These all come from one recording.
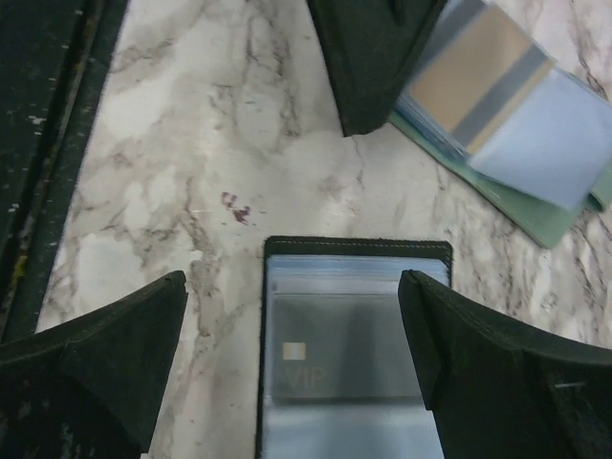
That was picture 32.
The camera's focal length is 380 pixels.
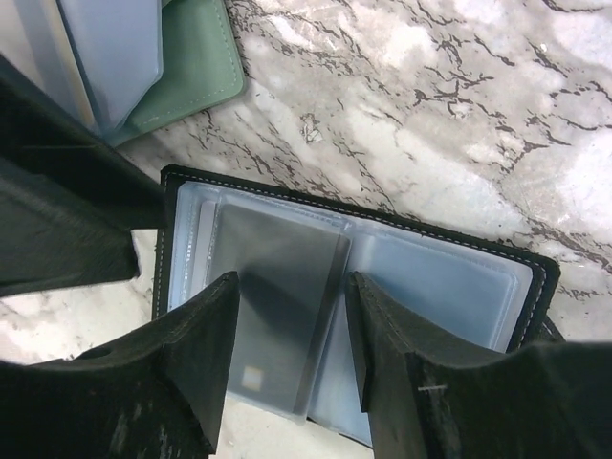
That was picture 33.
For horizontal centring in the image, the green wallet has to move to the right.
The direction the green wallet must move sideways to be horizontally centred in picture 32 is left.
